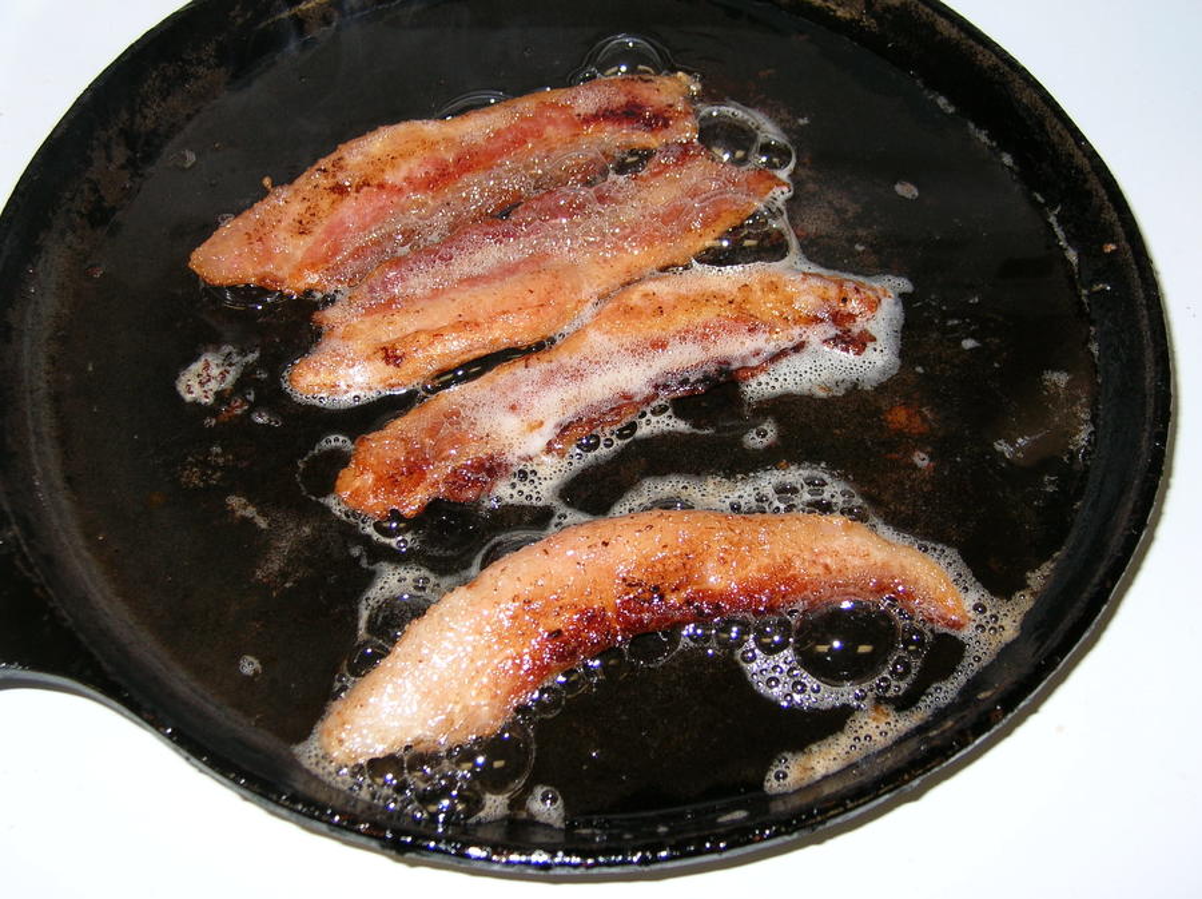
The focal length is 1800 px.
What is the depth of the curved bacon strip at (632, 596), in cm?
38.8
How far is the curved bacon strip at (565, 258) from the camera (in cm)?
44.0
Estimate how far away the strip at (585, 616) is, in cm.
38.8
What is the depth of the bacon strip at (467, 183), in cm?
45.6
